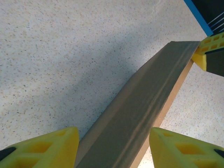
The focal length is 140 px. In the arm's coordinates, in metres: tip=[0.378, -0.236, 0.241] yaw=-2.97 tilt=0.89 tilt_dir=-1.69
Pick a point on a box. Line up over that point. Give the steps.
Box: at (147, 101)
Going straight down, the gripper lands at: (79, 134)
Gap right in the image ~ 0.057 m
Gap up in the image ~ 0.037 m
Image right, in the arm's axes = (cos(yaw), sin(yaw)) = (cos(-2.97), sin(-2.97)) = (-0.985, -0.171)
Image up, in the arm's axes = (-sin(yaw), cos(yaw)) = (0.171, -0.985)
Move = gap right * image right + gap up * image up = 0.057 * (-0.985, -0.171) + 0.037 * (0.171, -0.985) = (-0.050, -0.046) m
Target = tip + move = (0.378, -0.236) + (-0.050, -0.046) = (0.328, -0.282) m
Length of the move = sqrt((-0.050)**2 + (-0.046)**2) = 0.068 m
Already lined up (within 0.02 m)? 0.068 >= 0.02, so no
